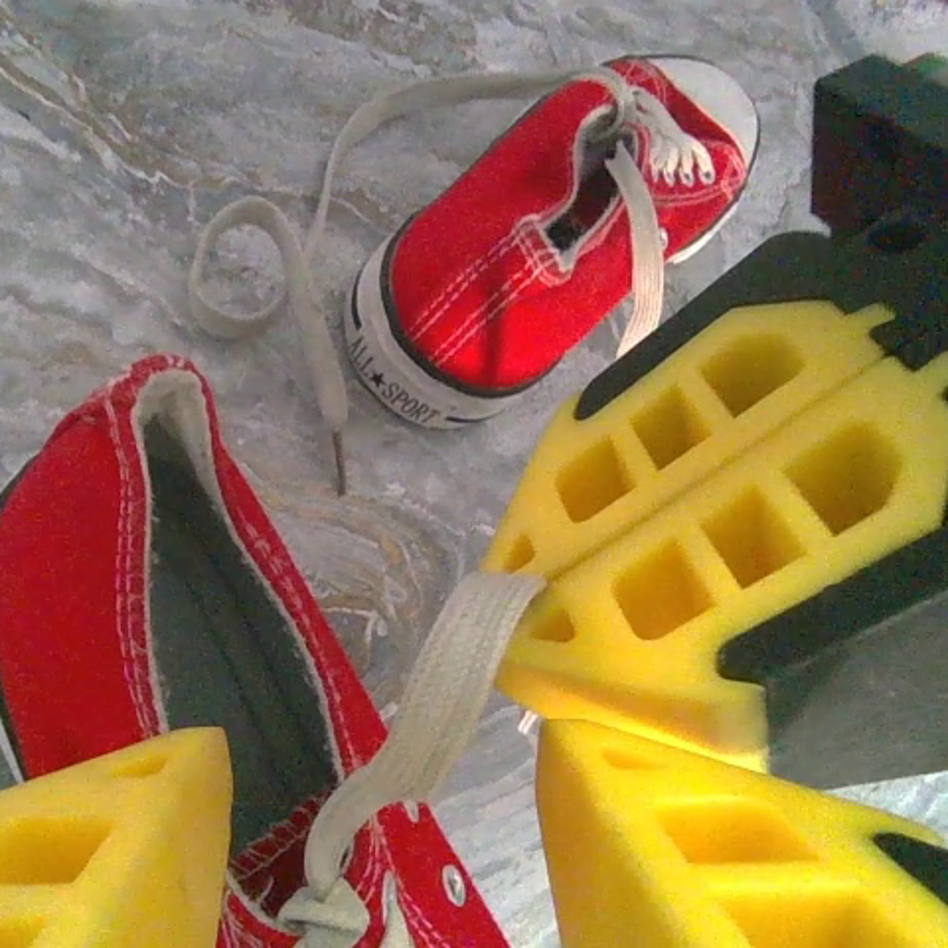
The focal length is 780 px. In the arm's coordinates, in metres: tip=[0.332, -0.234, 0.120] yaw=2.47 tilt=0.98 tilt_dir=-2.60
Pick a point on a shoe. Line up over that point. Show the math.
Shoe: at (141, 603)
Spot straight below the gripper: (360, 769)
Error right in the image ≈ -0.023 m
Error up in the image ≈ 0.029 m
Image right, in the arm's axes = (cos(yaw), sin(yaw)) = (cos(2.47), sin(2.47)) = (-0.783, 0.622)
Image up, in the arm's axes = (-sin(yaw), cos(yaw)) = (-0.622, -0.783)
Move = error right × image right + error up × image up = -0.023 × (-0.783, 0.622) + 0.029 × (-0.622, -0.783) = (0.000, -0.037) m
Target = tip + move = (0.332, -0.234) + (0.000, -0.037) = (0.332, -0.271) m
Length of the move = √(0.000² + (-0.037)²) = 0.037 m
Lined up already (within 0.02 m)? 0.037 ≥ 0.02, so no
